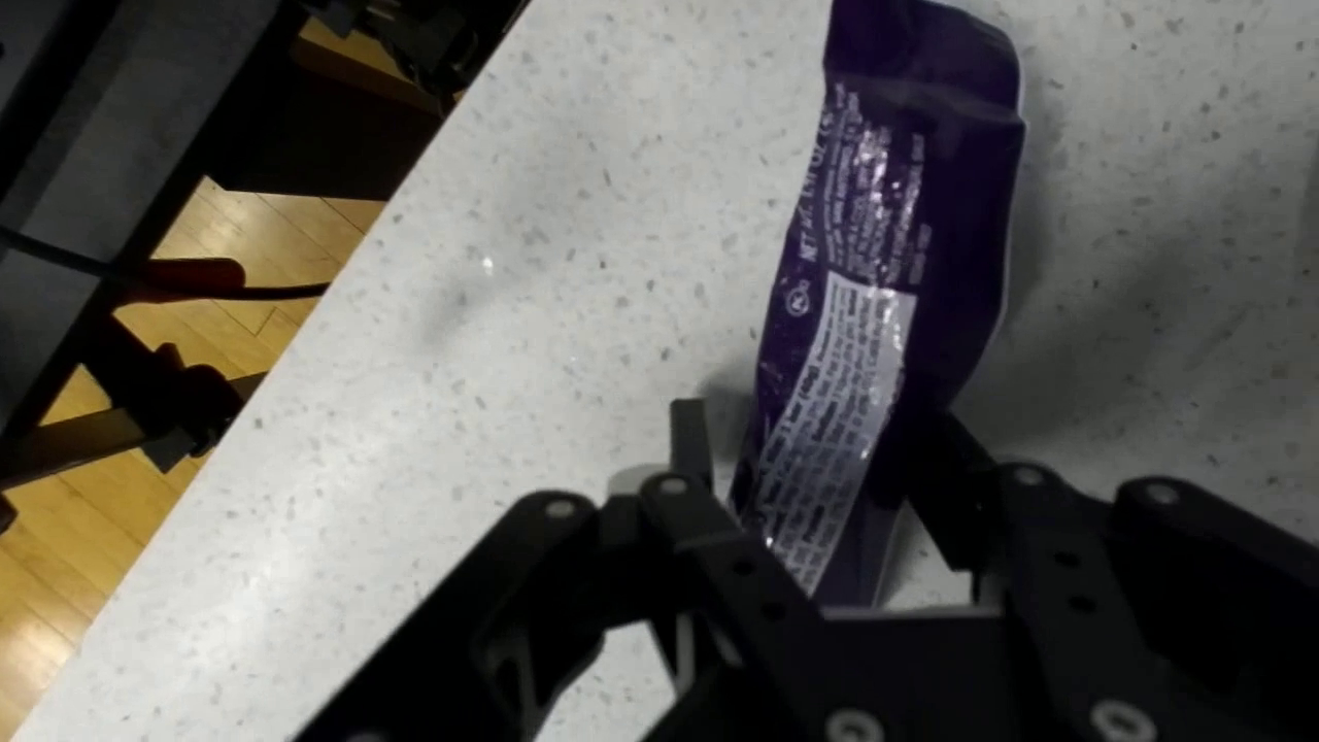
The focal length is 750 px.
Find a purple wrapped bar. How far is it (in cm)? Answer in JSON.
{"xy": [926, 186], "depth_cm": 12.9}
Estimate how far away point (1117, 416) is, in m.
0.165
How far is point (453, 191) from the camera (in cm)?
17.3
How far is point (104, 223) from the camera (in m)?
0.240
